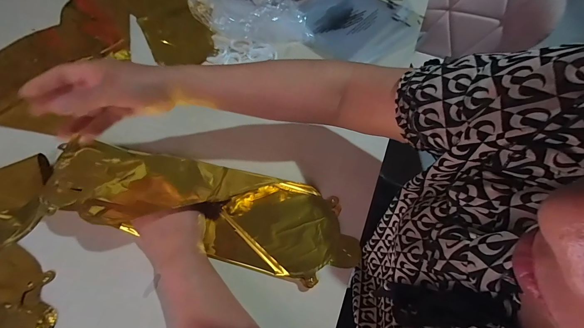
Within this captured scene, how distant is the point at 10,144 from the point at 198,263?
0.41 m

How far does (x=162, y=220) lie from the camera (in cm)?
32.4

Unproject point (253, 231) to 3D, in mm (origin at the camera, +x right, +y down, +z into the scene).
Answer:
(-52, 90, 360)

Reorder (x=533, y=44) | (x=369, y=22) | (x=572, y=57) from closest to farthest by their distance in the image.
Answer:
(x=572, y=57) → (x=369, y=22) → (x=533, y=44)

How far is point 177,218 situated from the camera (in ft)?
1.09

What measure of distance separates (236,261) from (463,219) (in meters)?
0.26

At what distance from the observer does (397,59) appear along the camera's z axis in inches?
21.59

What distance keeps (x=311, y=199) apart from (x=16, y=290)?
0.39 metres

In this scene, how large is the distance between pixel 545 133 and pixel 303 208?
265 millimetres

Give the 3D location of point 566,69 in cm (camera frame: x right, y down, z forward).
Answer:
(17.5, -6.1, 17.1)

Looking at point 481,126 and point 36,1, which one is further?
point 36,1

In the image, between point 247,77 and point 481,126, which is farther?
point 247,77

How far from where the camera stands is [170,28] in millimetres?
562

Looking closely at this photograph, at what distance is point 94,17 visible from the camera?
61.1 centimetres

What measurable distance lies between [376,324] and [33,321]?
0.41 meters

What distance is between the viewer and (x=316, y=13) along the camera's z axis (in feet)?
1.94

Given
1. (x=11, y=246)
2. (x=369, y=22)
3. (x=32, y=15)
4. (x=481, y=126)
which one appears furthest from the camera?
(x=32, y=15)

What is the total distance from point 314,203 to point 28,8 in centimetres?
85.4

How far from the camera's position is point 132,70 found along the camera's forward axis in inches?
11.92

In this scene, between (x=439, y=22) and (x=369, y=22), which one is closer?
(x=369, y=22)

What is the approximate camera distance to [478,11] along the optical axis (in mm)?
908

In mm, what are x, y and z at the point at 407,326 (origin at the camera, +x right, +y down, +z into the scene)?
(114, 161, 266)

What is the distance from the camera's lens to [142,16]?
0.60m
